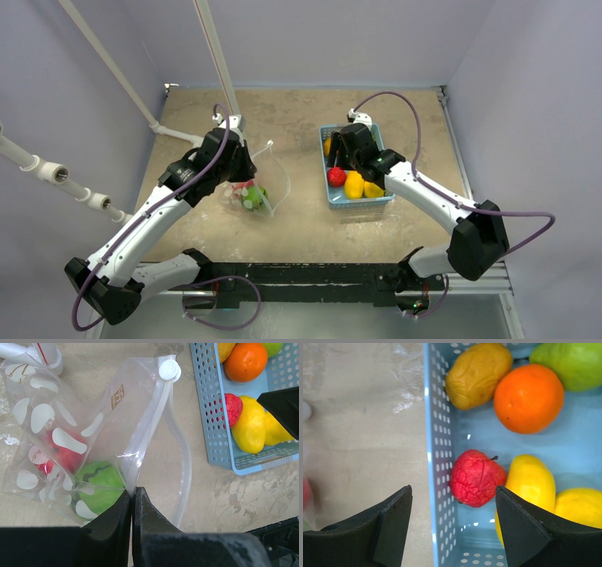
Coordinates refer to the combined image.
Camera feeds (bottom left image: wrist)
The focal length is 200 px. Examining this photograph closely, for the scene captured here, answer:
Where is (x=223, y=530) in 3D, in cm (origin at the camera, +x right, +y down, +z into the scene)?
(16.4, 16.9, 44.7)

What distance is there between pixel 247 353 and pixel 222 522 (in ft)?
1.127

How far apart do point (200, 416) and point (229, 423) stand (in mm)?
65

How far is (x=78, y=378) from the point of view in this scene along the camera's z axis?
1.101 feet

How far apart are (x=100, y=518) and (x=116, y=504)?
0.69 inches

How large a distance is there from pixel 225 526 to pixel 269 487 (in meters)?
0.152

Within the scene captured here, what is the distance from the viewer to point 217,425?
36.6cm

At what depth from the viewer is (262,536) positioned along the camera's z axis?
1.561 feet

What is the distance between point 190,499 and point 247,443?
160 mm

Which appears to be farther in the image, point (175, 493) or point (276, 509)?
point (276, 509)

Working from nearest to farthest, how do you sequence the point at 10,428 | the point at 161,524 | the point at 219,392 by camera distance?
1. the point at 161,524
2. the point at 10,428
3. the point at 219,392

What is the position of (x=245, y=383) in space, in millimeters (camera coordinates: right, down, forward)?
(213, -159, 447)

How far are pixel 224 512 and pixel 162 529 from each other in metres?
0.414

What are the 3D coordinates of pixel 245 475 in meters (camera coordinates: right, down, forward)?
(0.221, 0.048, 0.462)

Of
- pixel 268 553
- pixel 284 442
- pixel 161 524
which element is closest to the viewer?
pixel 161 524

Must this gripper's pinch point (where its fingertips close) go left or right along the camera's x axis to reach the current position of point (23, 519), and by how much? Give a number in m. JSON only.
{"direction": "left", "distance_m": 0.192}

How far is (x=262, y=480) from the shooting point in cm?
47.9

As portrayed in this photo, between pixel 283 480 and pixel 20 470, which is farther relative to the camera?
pixel 283 480

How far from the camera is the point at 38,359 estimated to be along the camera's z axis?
0.844ft

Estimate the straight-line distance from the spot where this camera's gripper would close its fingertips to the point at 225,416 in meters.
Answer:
0.250

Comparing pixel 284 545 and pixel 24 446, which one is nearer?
pixel 24 446

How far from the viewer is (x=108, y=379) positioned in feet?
1.155

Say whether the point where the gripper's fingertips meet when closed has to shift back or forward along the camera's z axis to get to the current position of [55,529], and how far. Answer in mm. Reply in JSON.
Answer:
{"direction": "back", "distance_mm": 114}

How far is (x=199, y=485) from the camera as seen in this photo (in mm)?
422

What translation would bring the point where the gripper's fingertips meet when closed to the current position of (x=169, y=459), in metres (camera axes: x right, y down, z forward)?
(0.050, -0.018, 0.249)

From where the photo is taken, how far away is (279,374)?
43.8 cm

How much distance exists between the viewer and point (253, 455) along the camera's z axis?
429 mm
